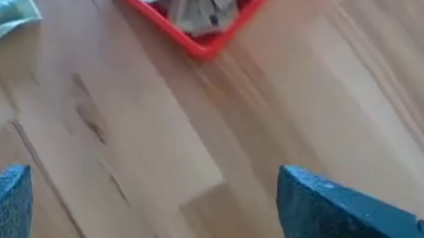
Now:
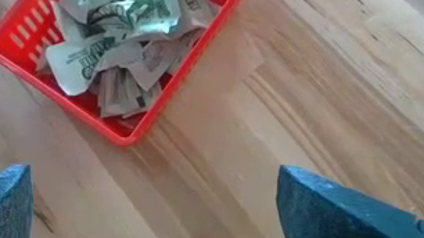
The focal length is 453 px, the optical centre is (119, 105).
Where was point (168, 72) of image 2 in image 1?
out of view
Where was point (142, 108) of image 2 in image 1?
[214, 27]
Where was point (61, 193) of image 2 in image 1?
[118, 106]
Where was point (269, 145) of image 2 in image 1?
[346, 85]
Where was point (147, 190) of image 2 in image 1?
[209, 113]
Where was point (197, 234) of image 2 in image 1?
[257, 163]
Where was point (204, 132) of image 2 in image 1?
[276, 61]
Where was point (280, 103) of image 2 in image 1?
[363, 39]
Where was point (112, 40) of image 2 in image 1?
out of view
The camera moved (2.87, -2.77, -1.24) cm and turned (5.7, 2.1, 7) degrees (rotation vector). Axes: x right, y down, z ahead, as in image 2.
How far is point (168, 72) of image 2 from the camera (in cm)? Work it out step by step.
Match in image 1: out of view, so can't triangulate
Depth by eye ≈ 29.8 cm
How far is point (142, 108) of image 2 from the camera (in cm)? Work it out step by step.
Match in image 1: (214, 27)
Lens distortion: small
Without the rotation = (214, 27) rotated by (-5.7, -2.1, -7) degrees = (188, 63)
Disparity in x = 188 − 142 = 46 px
Pixels from centre = 188 − 119 = 69 px
Depth = (focal length × move right − pixels from centre × move ahead) / disparity = (453 × 2.87 − 69 × (-1.24)) / 46 = (1300.11 − (-85.56)) / 46 = 1385.67 / 46 = 30.1 cm
